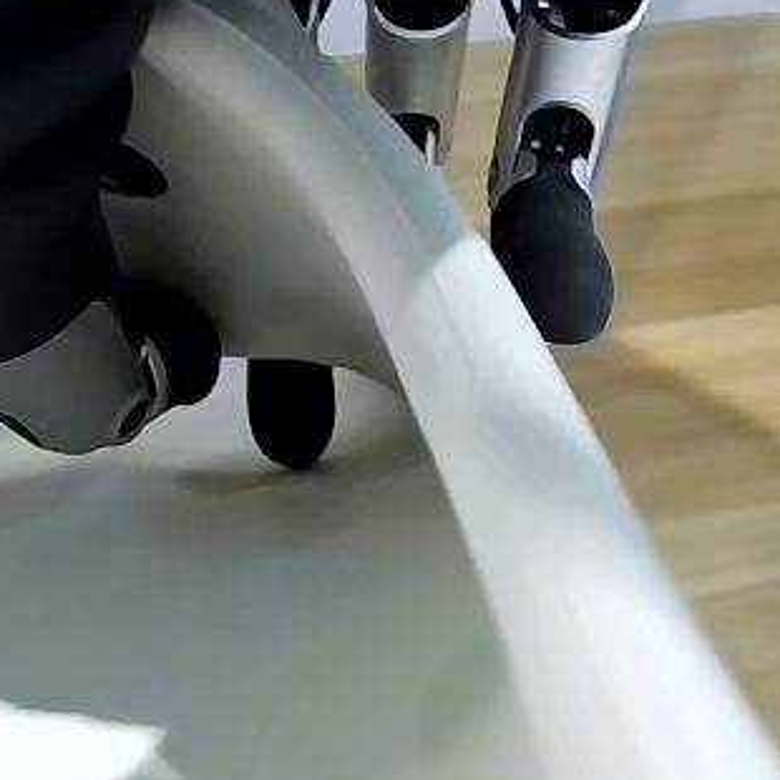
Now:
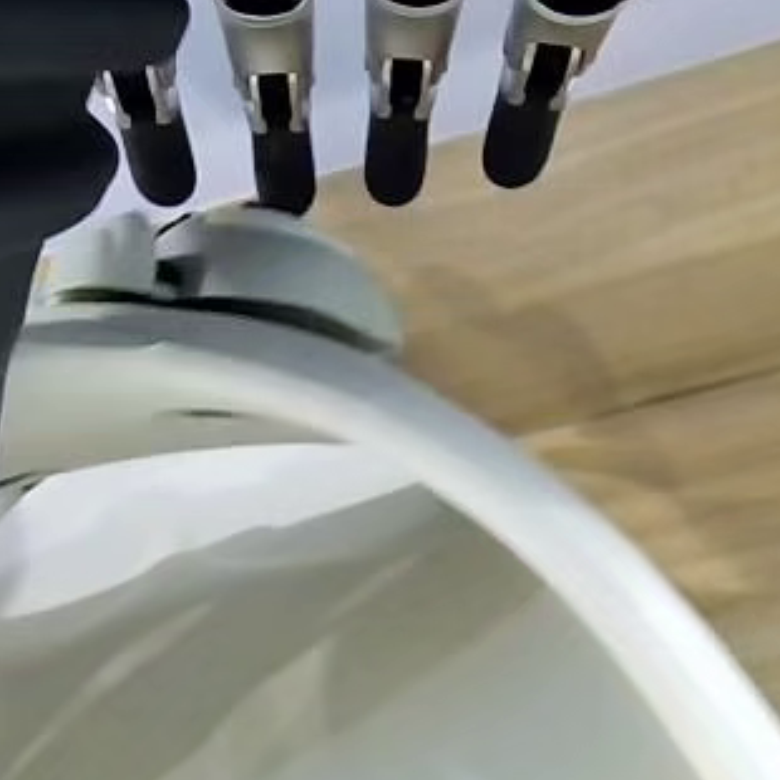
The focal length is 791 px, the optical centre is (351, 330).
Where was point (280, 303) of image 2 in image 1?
moved
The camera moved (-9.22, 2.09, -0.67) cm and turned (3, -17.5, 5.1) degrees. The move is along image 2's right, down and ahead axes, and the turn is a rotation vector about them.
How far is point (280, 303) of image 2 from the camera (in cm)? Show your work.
Same point in image 1: it moved, so can't triangulate
Estimated depth ≈ 10.7 cm
